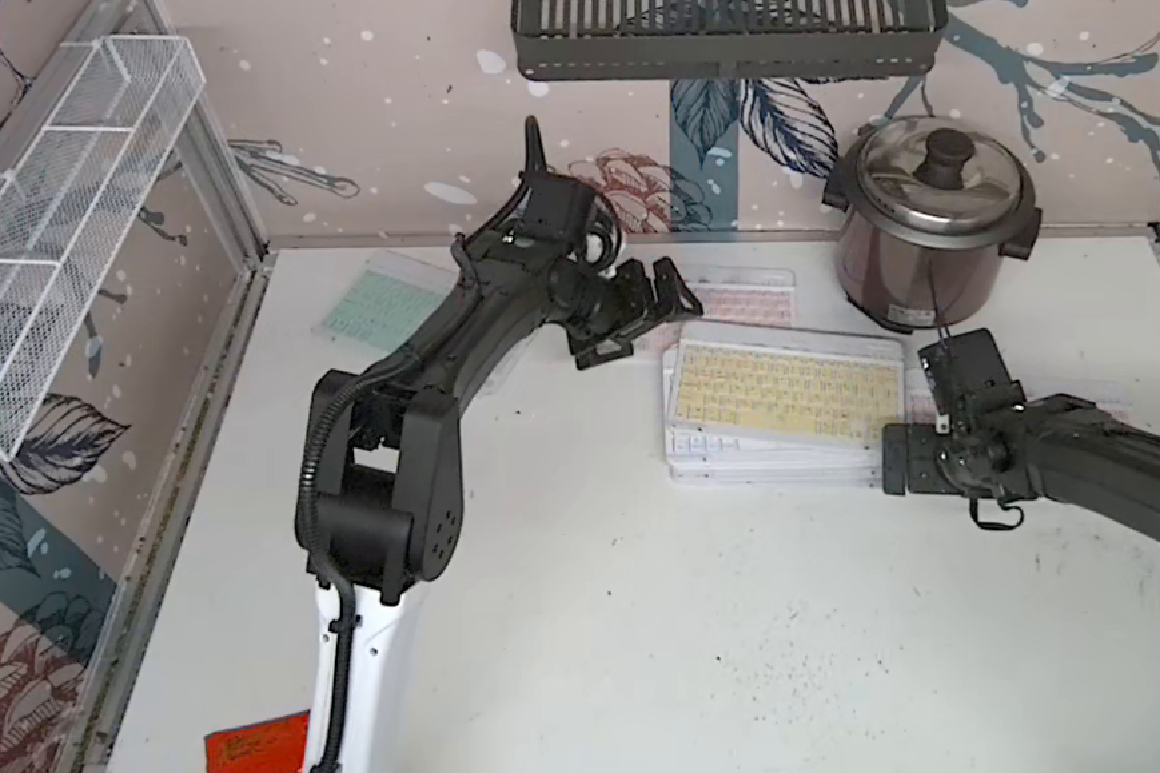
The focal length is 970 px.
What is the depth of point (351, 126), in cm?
114.3
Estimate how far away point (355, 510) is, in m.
0.612
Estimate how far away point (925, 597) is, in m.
0.925
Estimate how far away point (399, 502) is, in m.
0.607
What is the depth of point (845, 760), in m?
0.838
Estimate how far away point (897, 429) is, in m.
0.923
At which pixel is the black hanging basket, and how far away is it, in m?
(585, 6), 0.955 m
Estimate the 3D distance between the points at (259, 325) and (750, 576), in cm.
65.4
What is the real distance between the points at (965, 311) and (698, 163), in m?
0.365
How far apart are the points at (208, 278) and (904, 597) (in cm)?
90.9
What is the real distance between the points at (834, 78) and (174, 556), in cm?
87.2
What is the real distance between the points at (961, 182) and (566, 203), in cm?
44.6
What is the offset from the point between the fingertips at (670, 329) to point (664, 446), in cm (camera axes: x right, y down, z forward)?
-0.7, 12.2, -1.2
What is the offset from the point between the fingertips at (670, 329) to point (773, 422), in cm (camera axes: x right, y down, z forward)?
10.7, 9.8, -0.5
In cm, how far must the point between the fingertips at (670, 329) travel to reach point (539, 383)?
18.3
